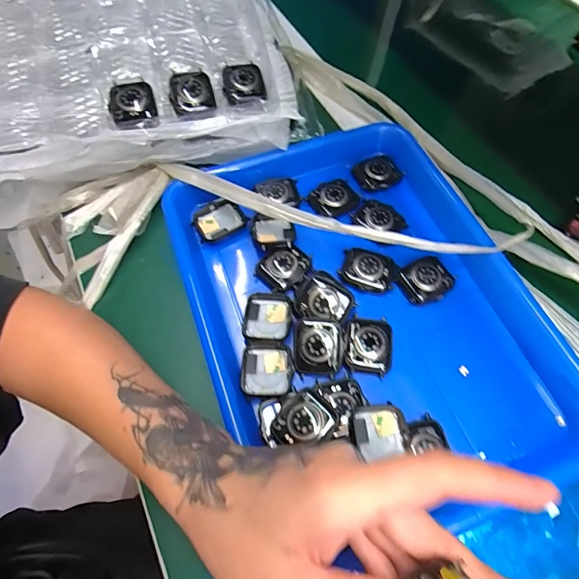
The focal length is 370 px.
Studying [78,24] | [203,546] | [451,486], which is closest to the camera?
[451,486]

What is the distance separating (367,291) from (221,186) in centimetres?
15.4

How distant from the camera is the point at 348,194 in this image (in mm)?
351

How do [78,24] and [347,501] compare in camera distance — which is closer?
[347,501]

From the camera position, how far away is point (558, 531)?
243mm

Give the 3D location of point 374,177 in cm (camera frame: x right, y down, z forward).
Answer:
(8.3, -11.0, 36.6)

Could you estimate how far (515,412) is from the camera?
275 mm

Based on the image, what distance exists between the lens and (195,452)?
7.65 inches

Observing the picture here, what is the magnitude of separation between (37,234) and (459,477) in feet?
1.968

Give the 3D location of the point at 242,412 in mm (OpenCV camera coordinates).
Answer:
(-34, 90, 273)

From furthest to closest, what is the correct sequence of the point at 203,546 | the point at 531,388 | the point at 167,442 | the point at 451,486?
the point at 531,388, the point at 167,442, the point at 203,546, the point at 451,486

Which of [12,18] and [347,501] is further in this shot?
[12,18]

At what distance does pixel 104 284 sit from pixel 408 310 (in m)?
0.261

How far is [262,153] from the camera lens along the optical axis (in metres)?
0.354

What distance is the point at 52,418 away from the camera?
725mm

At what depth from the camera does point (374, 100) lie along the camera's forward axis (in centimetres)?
42.3

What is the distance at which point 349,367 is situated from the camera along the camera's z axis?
287 millimetres

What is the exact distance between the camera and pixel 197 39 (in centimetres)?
35.7

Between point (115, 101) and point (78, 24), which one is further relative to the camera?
point (78, 24)

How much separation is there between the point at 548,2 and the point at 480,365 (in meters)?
0.628

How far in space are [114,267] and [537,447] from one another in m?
0.359

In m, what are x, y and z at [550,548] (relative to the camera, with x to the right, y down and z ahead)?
(0.169, 0.167, 0.241)

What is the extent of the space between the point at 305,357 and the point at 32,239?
1.538ft
